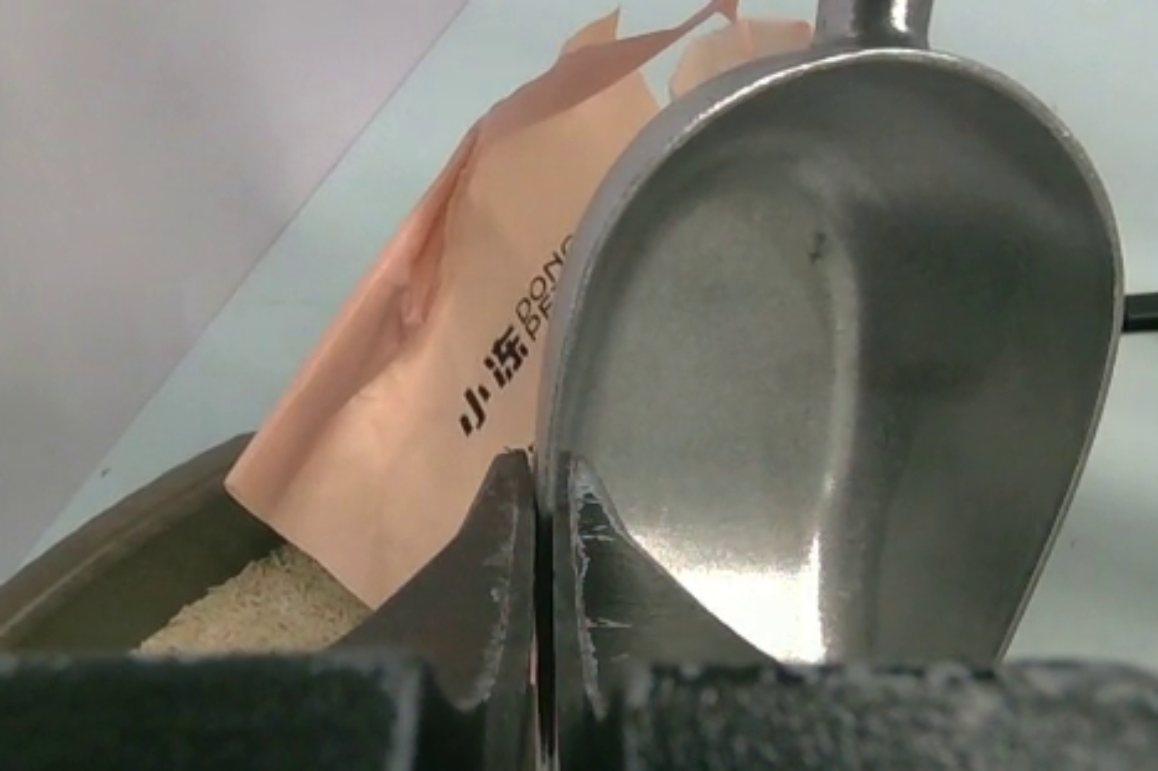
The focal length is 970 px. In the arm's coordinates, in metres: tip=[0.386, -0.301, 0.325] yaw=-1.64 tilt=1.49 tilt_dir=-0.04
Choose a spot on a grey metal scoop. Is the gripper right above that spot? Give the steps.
Grey metal scoop: pixel (836, 313)
Going straight down, the gripper lands at: (554, 479)
Gap right in the picture ≈ 0.047 m
Gap up in the picture ≈ 0.032 m
Picture right, in the arm's axes = (cos(yaw), sin(yaw)) = (cos(-1.64), sin(-1.64)) = (-0.069, -0.998)
Picture up, in the arm's axes = (-sin(yaw), cos(yaw)) = (0.998, -0.069)
Move = gap right × picture right + gap up × picture up = 0.047 × (-0.069, -0.998) + 0.032 × (0.998, -0.069) = (0.029, -0.049) m
New position = tip + move = (0.386, -0.301) + (0.029, -0.049) = (0.415, -0.350) m
Length of the move = √(0.029² + (-0.049)²) = 0.057 m
Lined up (within 0.02 m)? 0.057 ≥ 0.02, so no
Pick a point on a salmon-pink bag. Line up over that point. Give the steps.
Salmon-pink bag: pixel (363, 469)
Going straight down, the gripper lands at: (554, 479)
Gap right in the picture ≈ -0.065 m
Gap up in the picture ≈ 0.043 m
Picture right, in the arm's axes = (cos(yaw), sin(yaw)) = (cos(-1.64), sin(-1.64)) = (-0.069, -0.998)
Picture up, in the arm's axes = (-sin(yaw), cos(yaw)) = (0.998, -0.069)
Move = gap right × picture right + gap up × picture up = -0.065 × (-0.069, -0.998) + 0.043 × (0.998, -0.069) = (0.047, 0.062) m
New position = tip + move = (0.386, -0.301) + (0.047, 0.062) = (0.433, -0.239) m
Length of the move = √(0.047² + 0.062²) = 0.078 m
Lined up before moving (within 0.02 m)? 0.078 ≥ 0.02, so no
